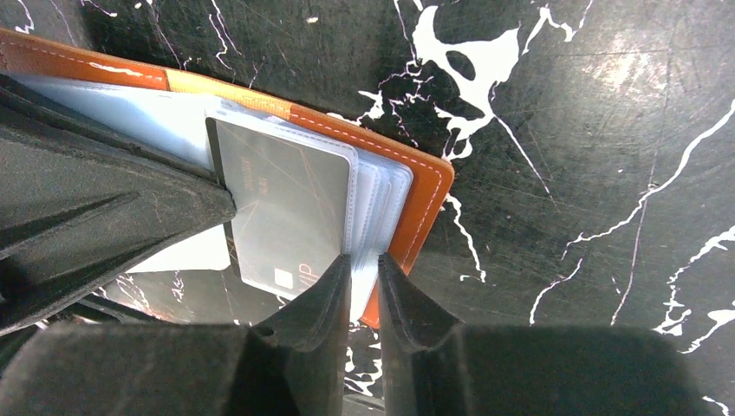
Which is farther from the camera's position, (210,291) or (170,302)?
(170,302)

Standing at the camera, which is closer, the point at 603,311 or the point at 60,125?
the point at 60,125

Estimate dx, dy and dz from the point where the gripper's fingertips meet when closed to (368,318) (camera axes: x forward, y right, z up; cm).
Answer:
(4.1, 0.2, -3.5)

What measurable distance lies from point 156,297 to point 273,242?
0.162 m

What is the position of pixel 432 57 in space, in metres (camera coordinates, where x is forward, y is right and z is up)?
(0.102, 0.018, 0.042)

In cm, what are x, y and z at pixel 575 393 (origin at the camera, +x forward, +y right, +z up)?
(3.0, 1.7, -1.5)

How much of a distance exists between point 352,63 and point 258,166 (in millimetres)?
49

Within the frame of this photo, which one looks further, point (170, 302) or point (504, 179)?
point (170, 302)

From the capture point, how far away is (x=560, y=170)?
0.112m

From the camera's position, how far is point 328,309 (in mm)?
89

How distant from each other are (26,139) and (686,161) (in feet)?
0.566

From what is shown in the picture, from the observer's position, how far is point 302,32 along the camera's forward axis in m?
0.108

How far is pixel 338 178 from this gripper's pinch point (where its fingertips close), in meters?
0.040

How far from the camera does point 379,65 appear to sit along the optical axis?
10.7 cm

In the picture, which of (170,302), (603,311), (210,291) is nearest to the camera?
(603,311)

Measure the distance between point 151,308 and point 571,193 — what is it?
11.60 inches

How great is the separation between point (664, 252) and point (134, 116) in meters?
0.181

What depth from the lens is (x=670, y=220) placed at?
0.112 metres

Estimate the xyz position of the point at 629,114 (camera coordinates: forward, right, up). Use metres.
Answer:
(0.096, 0.068, 0.025)

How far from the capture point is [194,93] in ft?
0.409

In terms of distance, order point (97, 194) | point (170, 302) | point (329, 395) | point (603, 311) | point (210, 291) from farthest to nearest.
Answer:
point (170, 302), point (210, 291), point (603, 311), point (97, 194), point (329, 395)

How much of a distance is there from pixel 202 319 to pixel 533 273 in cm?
22.3

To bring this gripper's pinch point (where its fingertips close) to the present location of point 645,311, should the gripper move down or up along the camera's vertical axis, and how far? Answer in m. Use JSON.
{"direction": "down", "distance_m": 0.018}

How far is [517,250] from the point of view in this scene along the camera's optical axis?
137 mm

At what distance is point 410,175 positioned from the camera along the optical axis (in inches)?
4.74

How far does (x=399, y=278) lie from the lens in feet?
0.369

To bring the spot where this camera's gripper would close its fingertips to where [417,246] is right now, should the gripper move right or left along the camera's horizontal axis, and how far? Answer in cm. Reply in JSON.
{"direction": "right", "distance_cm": 2.1}
